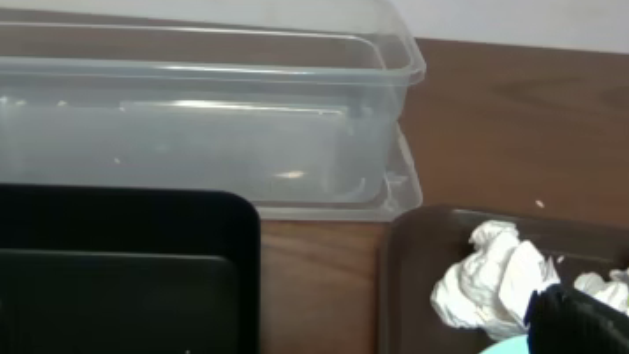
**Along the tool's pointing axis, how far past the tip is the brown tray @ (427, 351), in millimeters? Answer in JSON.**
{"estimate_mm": 127}

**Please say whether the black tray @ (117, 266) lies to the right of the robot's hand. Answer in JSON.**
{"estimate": false}

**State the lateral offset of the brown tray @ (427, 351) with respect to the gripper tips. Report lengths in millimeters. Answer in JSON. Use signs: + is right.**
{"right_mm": 79}

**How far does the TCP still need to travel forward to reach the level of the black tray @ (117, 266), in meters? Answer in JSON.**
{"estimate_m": 0.176}

